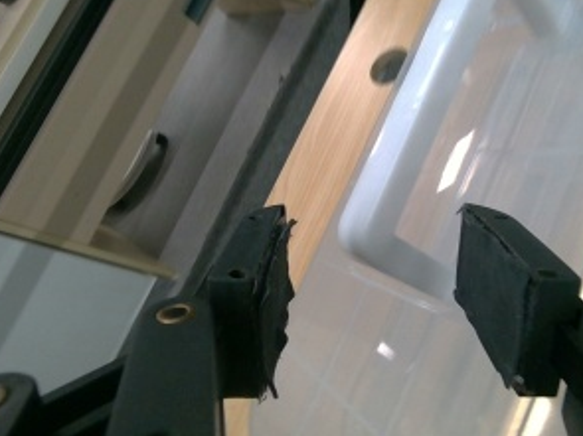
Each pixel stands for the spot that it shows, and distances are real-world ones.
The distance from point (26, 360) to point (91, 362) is 0.19 m.
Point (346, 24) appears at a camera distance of 1.47 m.
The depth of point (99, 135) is 1.29 m.
